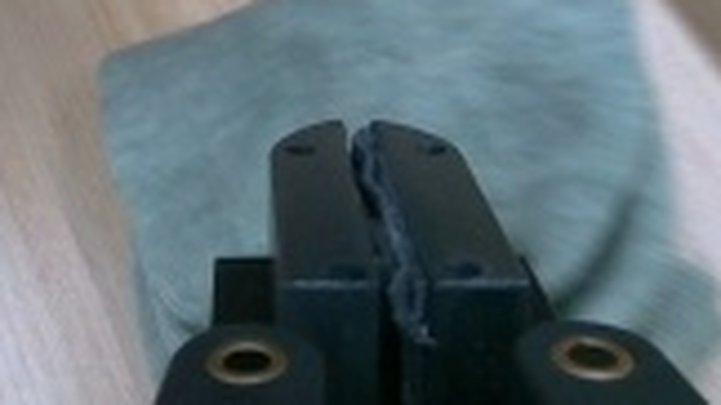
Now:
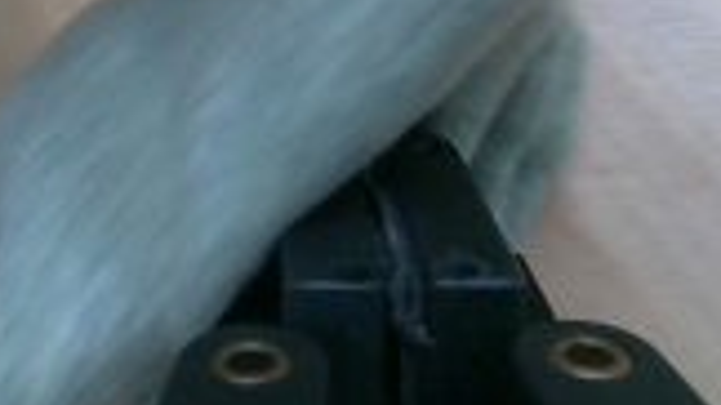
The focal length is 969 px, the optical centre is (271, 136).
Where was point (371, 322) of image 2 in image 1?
on the gripper
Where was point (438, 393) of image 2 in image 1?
on the gripper
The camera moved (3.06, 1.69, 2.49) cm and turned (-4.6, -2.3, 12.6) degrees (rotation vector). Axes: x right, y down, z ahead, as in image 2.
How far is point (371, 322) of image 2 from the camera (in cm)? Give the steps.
Match in image 1: it moves with the camera, so can't triangulate
Depth by eye ≈ 5.9 cm
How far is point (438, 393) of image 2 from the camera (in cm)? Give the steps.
Match in image 1: it moves with the camera, so can't triangulate
Depth by eye ≈ 5.9 cm
